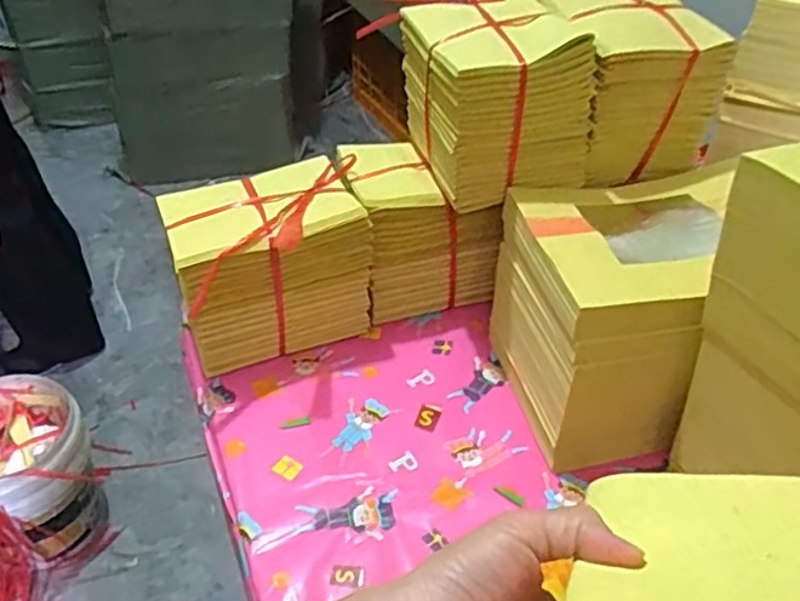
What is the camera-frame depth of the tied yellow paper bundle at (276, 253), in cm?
66.9
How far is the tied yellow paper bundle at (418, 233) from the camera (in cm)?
71.5
